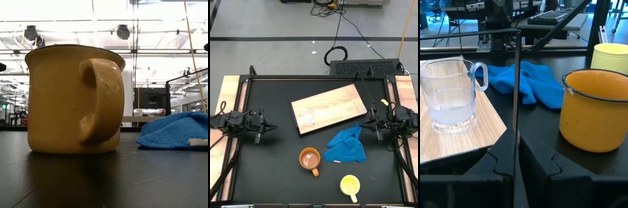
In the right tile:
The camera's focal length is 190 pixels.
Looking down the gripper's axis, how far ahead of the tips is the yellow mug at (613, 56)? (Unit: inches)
13.0 inches.
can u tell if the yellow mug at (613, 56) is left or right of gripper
Right.
